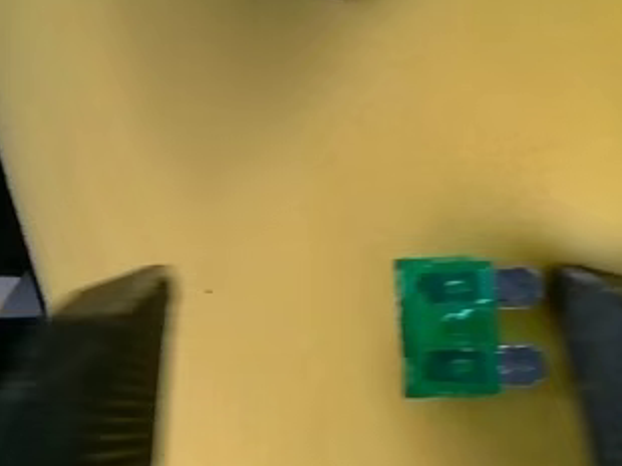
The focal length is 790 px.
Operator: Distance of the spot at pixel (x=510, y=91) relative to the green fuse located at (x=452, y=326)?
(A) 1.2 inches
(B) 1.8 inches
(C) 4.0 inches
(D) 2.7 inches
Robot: A
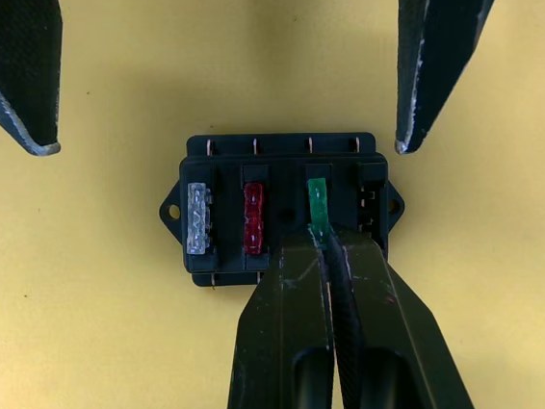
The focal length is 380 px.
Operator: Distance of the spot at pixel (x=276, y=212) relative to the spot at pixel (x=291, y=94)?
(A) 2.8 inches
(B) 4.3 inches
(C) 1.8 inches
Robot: C
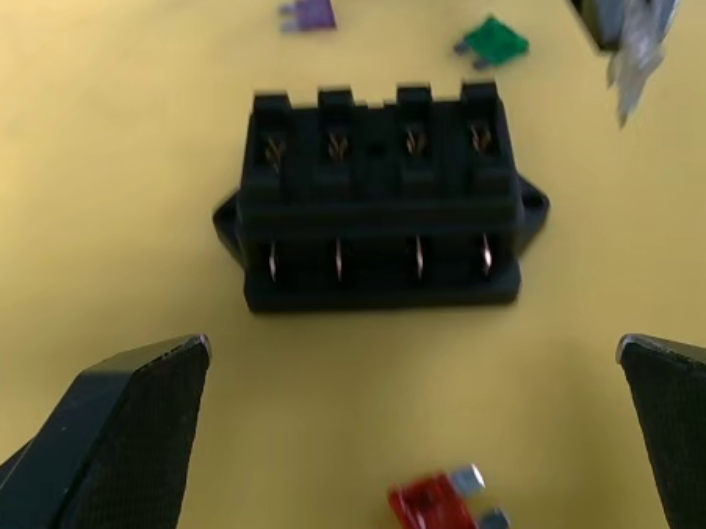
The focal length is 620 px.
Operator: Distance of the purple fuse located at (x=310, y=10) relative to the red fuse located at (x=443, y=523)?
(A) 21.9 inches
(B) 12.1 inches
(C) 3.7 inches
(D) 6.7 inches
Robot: D
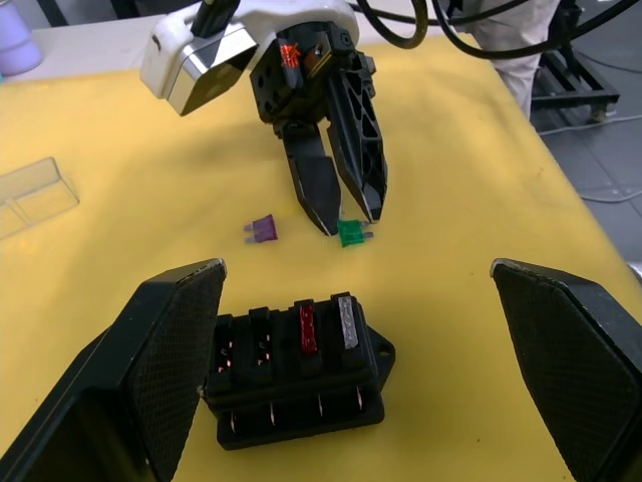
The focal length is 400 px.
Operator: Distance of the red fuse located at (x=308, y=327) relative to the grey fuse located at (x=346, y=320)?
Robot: 0.6 inches
